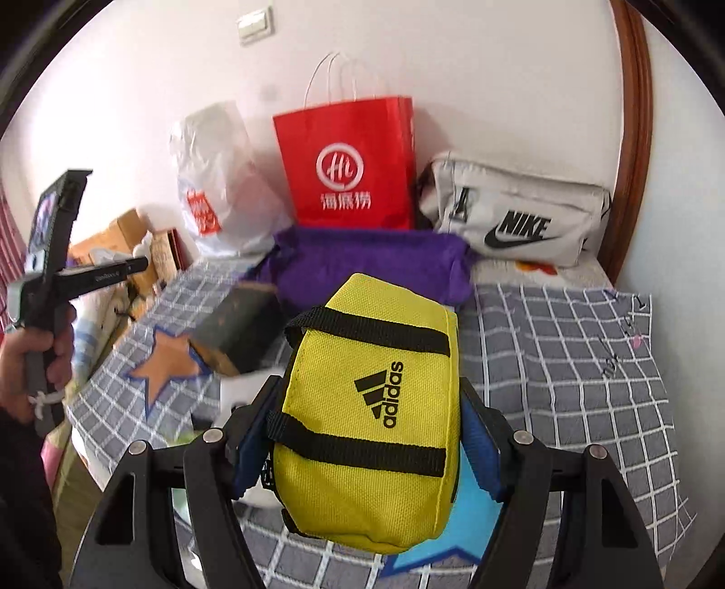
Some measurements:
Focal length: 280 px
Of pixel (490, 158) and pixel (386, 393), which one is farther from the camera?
Pixel (490, 158).
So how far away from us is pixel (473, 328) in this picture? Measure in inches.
13.6 in.
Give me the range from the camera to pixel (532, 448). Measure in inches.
2.5 in.
